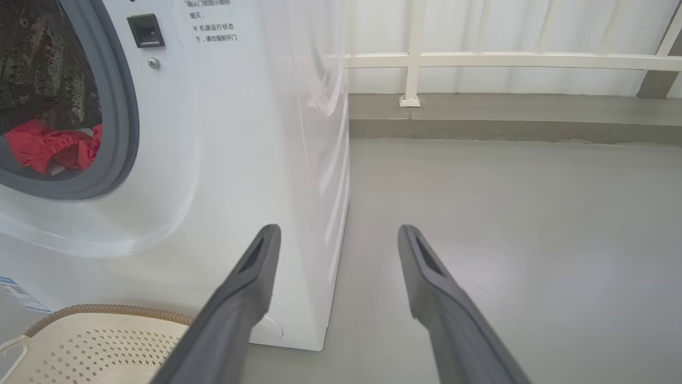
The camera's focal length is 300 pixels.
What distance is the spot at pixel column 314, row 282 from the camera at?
roughly 36.8 centimeters
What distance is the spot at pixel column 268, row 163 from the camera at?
roughly 25.2 centimeters
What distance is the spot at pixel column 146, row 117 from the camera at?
roughly 26.1 centimeters
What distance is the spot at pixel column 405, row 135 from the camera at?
roughly 110.4 centimeters
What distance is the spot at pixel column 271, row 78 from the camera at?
roughly 21.3 centimeters
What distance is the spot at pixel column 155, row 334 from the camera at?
roughly 41.3 centimeters
